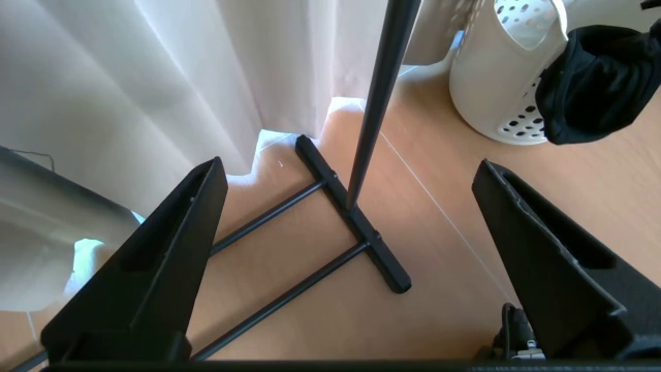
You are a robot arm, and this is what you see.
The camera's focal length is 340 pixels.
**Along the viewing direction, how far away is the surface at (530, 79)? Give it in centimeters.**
58.7 cm, roughly.

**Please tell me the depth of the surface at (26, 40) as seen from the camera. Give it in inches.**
The depth is 13.0 in.

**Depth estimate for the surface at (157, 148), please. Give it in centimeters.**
Depth: 58.0 cm.

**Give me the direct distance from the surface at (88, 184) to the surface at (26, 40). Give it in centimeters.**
The distance is about 19.5 cm.

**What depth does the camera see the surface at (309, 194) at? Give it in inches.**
That's 30.3 in.

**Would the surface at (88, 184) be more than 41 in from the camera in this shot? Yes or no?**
No

